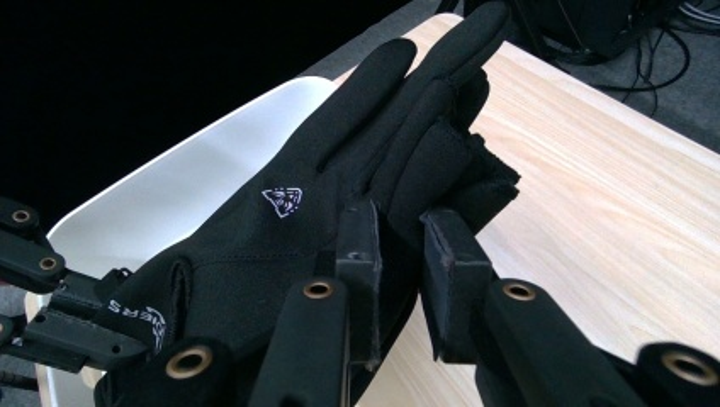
Prompt: What's the camera's distance to the point at <444, 321>? Roughly is fine.
Response: 76 mm.

Prompt: How much farther away does the point at <542, 153> sit than the point at <362, 185>? Roughly is fine.
Response: 252 mm.

Prompt: what depth is the point at <717, 175> at
Roughly is fine.
Response: 317 mm.

Prompt: Is the point at <192, 216> nearer to the camera than the point at <287, 246>, or the other way round?
Response: The point at <287, 246>.

Prompt: What's the camera's distance to the point at <486, 275>? Roughly is fine.
Response: 72 mm.

Prompt: Calculate the distance from the point at <192, 216> to the point at <362, 185>. Roughly is fine.
Response: 315 mm.

Prompt: How far is the point at <287, 246> located from the point at <717, 175>? Roughly is fine.
Response: 390 mm.

